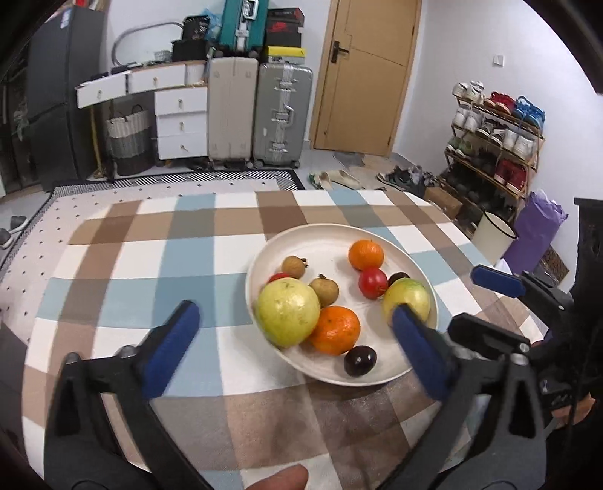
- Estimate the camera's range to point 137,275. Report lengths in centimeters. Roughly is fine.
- Approximately 22 cm.
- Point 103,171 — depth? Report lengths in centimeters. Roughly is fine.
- About 127 cm.
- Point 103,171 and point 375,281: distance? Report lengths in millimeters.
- Straight line: 1938 mm.
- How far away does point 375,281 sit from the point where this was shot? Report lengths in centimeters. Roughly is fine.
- The depth is 22 cm.
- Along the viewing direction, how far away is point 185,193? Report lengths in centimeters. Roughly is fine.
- That's 119 cm.
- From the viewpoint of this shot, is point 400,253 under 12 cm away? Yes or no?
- no
